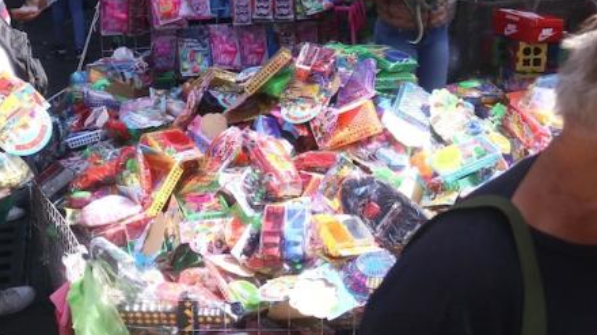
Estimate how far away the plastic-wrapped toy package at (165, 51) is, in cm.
661.3
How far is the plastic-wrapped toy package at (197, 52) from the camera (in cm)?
658.6
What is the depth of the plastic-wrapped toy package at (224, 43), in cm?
668.8
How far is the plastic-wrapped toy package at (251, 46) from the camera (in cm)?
678.5
